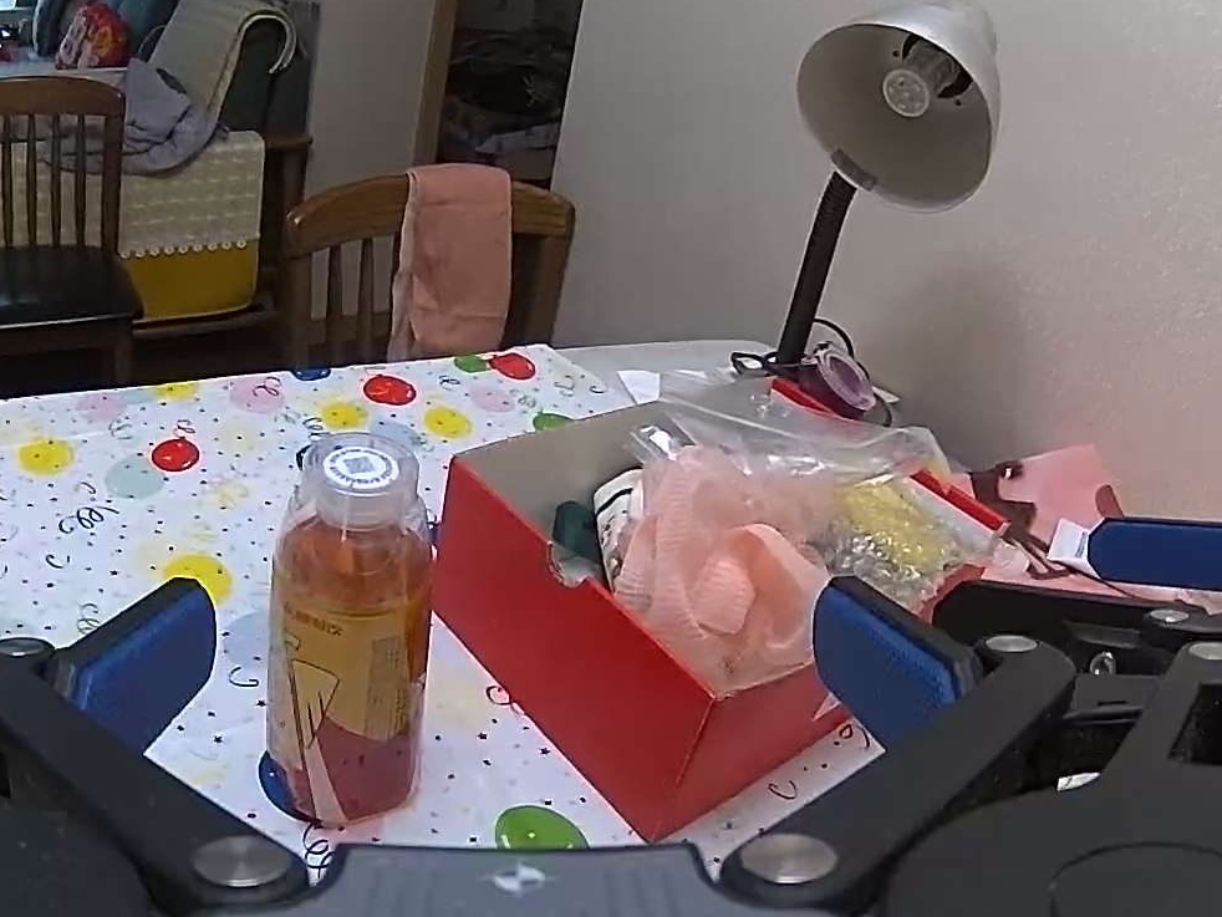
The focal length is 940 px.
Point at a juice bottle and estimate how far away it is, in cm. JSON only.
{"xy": [349, 587], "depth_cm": 33.1}
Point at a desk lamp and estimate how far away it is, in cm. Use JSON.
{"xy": [901, 98], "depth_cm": 56.2}
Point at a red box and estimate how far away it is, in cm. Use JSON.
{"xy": [666, 750], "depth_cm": 38.0}
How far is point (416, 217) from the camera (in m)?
1.233
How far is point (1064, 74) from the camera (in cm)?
70.4
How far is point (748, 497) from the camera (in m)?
0.427
